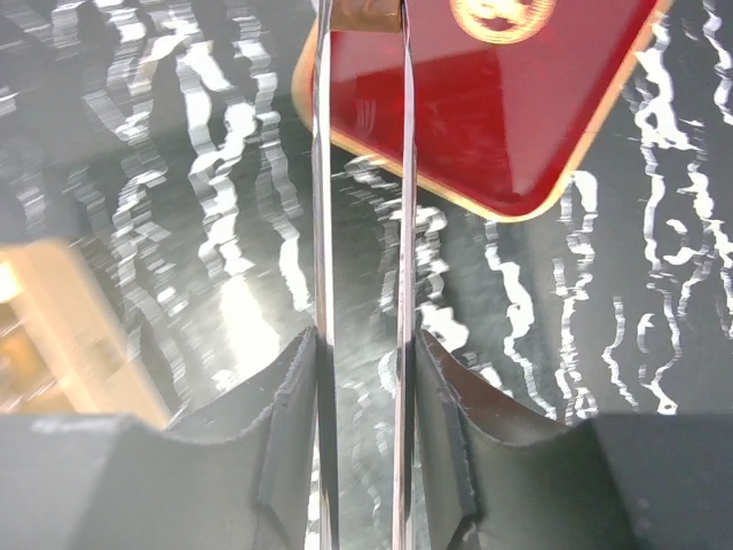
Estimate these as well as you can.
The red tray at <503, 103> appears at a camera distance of 273 mm.
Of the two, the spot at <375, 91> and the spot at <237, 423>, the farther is the spot at <375, 91>.
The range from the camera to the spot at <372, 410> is 323 mm.
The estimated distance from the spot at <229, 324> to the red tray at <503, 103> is 232 mm.
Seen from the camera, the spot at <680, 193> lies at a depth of 281 mm.
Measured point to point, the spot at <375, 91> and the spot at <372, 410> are 216 mm apart.
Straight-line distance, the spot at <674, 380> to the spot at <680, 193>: 129 mm.
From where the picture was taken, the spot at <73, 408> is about 299 mm away.
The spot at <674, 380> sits 308 mm from the camera.
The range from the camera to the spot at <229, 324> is 315 mm.
